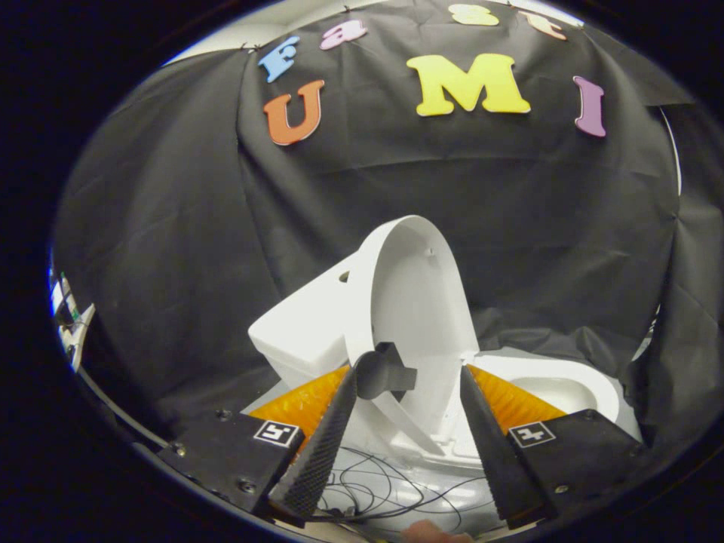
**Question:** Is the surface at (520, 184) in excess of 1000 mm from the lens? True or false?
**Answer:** False.

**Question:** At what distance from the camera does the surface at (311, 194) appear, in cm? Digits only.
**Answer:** 99.3

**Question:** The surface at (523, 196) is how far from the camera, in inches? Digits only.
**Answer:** 27.7

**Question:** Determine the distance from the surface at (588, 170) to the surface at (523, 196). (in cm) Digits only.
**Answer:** 32.2

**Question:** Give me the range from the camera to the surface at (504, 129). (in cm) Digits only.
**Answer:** 58.6

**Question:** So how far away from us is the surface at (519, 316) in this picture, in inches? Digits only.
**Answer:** 38.8

